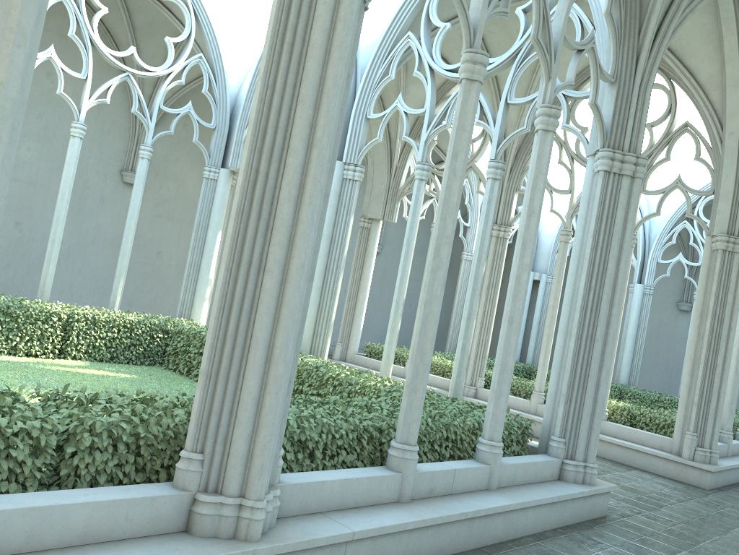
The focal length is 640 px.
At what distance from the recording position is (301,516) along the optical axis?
4.33 metres

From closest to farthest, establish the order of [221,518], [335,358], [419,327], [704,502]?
1. [221,518]
2. [419,327]
3. [704,502]
4. [335,358]

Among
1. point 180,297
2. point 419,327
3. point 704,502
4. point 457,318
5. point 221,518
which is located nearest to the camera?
point 221,518

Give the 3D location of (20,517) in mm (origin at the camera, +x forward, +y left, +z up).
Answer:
(3060, 1668, -1144)

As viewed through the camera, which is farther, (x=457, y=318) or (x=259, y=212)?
(x=457, y=318)

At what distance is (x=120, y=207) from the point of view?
16134 mm

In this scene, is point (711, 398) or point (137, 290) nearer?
point (711, 398)

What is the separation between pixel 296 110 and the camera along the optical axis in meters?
3.88

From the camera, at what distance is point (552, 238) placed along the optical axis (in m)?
22.6

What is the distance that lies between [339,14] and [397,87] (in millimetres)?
11649

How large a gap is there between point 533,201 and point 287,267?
316 centimetres

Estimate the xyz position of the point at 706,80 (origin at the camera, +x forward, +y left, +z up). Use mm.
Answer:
(10704, -5643, 3289)

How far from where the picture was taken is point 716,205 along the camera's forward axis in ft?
35.3

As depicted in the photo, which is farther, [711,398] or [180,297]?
[180,297]

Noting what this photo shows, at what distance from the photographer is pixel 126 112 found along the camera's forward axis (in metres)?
16.0

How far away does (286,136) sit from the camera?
388 cm

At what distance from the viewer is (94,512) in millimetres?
3315

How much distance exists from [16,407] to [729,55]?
1096cm

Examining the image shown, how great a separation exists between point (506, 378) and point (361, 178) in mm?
5275

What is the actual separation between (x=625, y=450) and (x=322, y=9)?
31.6 ft

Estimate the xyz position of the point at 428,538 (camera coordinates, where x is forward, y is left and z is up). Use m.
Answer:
(4.90, -0.45, -2.00)

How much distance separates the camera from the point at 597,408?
710 centimetres

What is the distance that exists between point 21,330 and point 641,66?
9456mm
